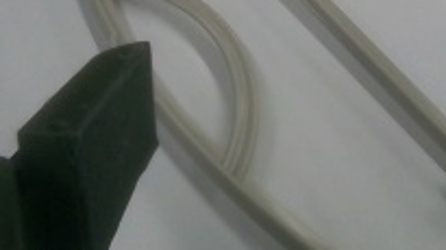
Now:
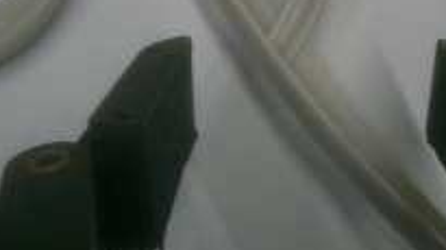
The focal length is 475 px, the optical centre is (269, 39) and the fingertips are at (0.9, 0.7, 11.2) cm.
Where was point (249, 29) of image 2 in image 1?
[208, 165]
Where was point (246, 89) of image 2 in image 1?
[213, 212]
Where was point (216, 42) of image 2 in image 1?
[186, 182]
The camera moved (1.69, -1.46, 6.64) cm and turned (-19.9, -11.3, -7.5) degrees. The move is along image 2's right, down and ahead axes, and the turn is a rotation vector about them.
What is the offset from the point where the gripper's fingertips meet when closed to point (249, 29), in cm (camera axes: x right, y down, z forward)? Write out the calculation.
Match in image 1: (208, 165)
Lens distortion: small
Without the rotation = (208, 165) rotated by (19.9, 11.3, 7.5) degrees = (298, -6)
Parallax in x = 298 − 249 = 49 px
Pixels from centre = 298 − 269 = 29 px
Depth = (focal length × move right − pixels from centre × move ahead) ÷ parallax = (475 × 1.69 − 29 × 6.64) ÷ 49 = (802.75 − 192.56) ÷ 49 = 610.19 ÷ 49 = 12.5 cm
Right of the camera = (x − centre x) × depth ÷ focal length = (249 − 269) × 12.5 ÷ 475 = -0.5 cm
Down from the camera = (y − centre y) × depth ÷ focal length = (29 − 39) × 12.5 ÷ 475 = -0.3 cm
From the fingertips = (right, down, depth) − fingertips = (-0.5, -0.3, 12.5) − (0.9, 0.7, 11.2) = (-1.4, -1.0, 1.3) cm
Between the fingers? maybe
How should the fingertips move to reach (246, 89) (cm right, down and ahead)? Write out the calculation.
Match in image 1: (213, 212)
Lens distortion: small
Without the rotation = (213, 212) rotated by (19.9, 11.3, 7.5) degrees = (298, 37)
Parallax in x = 298 − 246 = 52 px
Pixels from centre = 298 − 269 = 29 px
Depth = (focal length × move right − pixels from centre × move ahead) ÷ parallax = (475 × 1.69 − 29 × 6.64) ÷ 52 = (802.75 − 192.56) ÷ 52 = 610.19 ÷ 52 = 11.7 cm
Right of the camera = (x − centre x) × depth ÷ focal length = (246 − 269) × 11.7 ÷ 475 = -0.6 cm
Down from the camera = (y − centre y) × depth ÷ focal length = (89 − 39) × 11.7 ÷ 475 = 1.2 cm
From the fingertips = (right, down, depth) − fingertips = (-0.6, 1.2, 11.7) − (0.9, 0.7, 11.2) = (-1.5, 0.5, 0.5) cm
Between the fingers? yes
